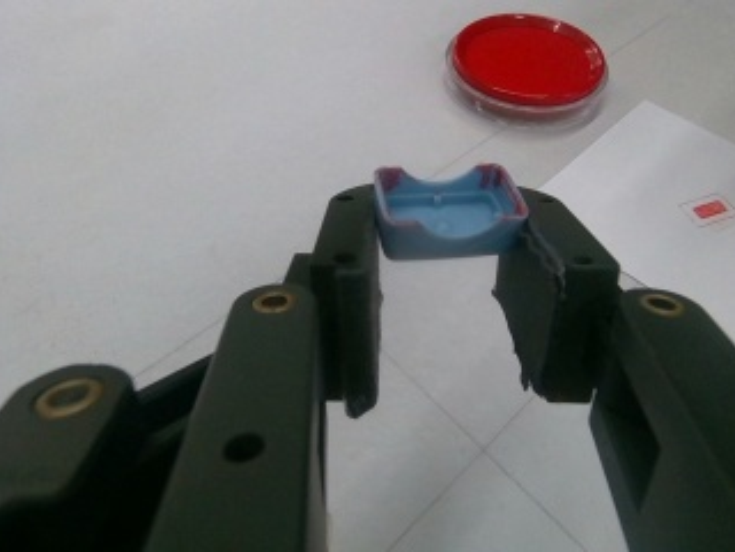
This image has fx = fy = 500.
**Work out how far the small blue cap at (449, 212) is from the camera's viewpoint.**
about 8.3 centimetres

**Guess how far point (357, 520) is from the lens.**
about 13.8 centimetres

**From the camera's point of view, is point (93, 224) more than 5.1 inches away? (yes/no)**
yes

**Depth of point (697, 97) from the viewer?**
about 24.1 centimetres

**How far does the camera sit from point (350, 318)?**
about 7.7 centimetres

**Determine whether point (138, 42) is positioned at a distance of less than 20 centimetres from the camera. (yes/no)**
no

